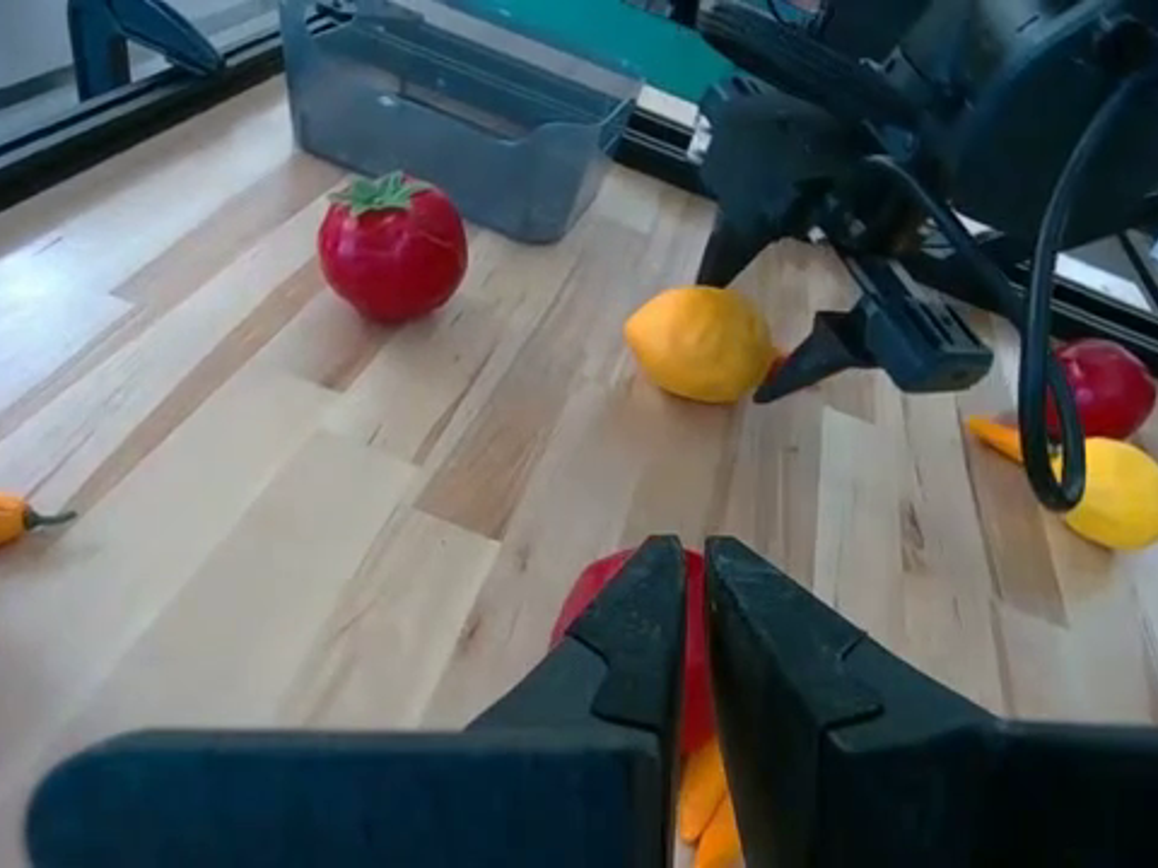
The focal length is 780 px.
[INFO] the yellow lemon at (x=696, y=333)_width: 0.071 metres
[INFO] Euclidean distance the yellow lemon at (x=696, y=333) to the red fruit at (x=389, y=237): 0.146 metres
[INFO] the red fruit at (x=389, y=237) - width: 0.065 metres
